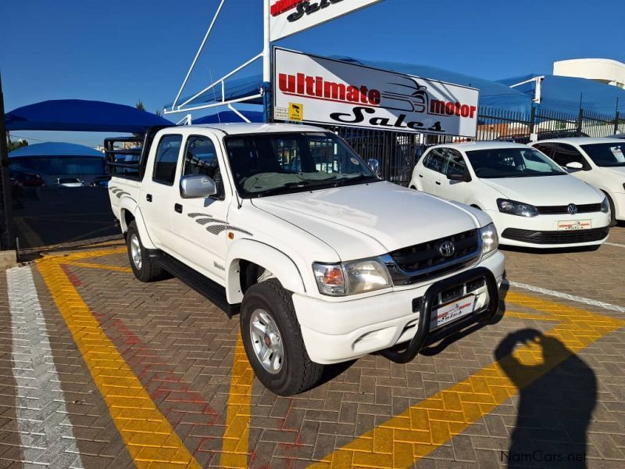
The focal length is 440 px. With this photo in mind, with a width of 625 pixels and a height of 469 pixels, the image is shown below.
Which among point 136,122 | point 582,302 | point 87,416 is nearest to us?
point 87,416

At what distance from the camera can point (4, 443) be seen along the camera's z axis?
2.70 m

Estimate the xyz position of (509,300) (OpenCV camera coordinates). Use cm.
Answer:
(214, 72, 481)

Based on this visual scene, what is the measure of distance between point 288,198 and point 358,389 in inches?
61.2

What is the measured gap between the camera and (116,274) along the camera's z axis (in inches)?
246

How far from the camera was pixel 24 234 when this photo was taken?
373 inches

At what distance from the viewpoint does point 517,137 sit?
16484mm

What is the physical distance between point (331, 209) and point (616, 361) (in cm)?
253

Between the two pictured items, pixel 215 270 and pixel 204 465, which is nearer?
pixel 204 465

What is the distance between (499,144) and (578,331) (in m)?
4.79

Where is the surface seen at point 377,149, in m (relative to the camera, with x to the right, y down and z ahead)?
(1.73, -2.25, 11.77)

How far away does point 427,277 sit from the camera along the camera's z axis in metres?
2.89

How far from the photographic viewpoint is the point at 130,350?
3.90 metres

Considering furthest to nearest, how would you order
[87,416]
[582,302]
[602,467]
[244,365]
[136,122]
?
[136,122]
[582,302]
[244,365]
[87,416]
[602,467]

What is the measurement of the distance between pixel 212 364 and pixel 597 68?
7690 centimetres

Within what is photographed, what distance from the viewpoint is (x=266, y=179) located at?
3.80 m

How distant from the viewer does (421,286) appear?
112 inches

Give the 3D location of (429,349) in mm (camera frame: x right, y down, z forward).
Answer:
(929, 917, 3525)

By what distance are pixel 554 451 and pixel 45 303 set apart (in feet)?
17.2

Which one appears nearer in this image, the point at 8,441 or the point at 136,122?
the point at 8,441

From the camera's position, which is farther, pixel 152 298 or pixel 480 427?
pixel 152 298

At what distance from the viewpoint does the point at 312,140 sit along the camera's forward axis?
14.5 feet

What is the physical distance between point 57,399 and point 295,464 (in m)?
1.86
